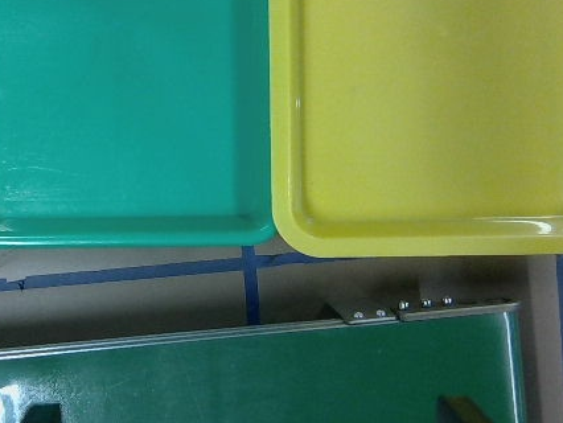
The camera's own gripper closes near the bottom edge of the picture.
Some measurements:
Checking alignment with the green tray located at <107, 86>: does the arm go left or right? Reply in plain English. Pretty sure it's left.
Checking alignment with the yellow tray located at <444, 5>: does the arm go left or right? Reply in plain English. Pretty sure it's right.
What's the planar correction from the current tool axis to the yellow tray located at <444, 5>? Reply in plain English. It's 17.1 cm to the right and 16.3 cm up.
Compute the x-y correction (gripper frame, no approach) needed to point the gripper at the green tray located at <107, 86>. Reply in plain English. Aligning the claw with the green tray located at <107, 86> in the tool frame takes 8.3 cm to the left and 10.3 cm up.
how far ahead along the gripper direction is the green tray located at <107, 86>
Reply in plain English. Still 32.3 cm.
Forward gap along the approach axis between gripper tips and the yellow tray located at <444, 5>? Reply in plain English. About 32.1 cm along the axis.
